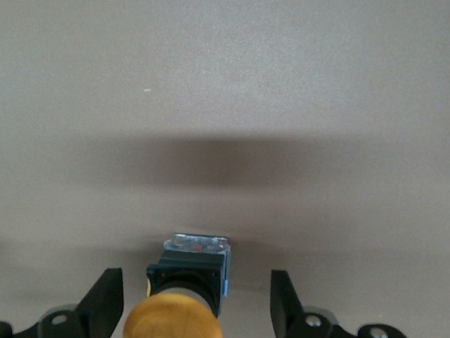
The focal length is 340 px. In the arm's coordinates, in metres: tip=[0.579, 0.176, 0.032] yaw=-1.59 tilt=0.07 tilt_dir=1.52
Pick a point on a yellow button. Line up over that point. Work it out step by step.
Yellow button: pixel (173, 332)
Spot straight below the gripper: (199, 285)
Error right in the image ≈ -0.005 m
Error up in the image ≈ 0.002 m
Image right, in the arm's axes = (cos(yaw), sin(yaw)) = (cos(-1.59), sin(-1.59)) = (-0.019, -1.000)
Image up, in the arm's axes = (-sin(yaw), cos(yaw)) = (1.000, -0.019)
Move = error right * image right + error up * image up = -0.005 * (-0.019, -1.000) + 0.002 * (1.000, -0.019) = (0.002, 0.005) m
Goal = tip + move = (0.579, 0.176) + (0.002, 0.005) = (0.581, 0.181) m
Length of the move = sqrt(0.002^2 + 0.005^2) = 0.005 m
Already lined up (within 0.02 m)? 0.005 < 0.02, so yes
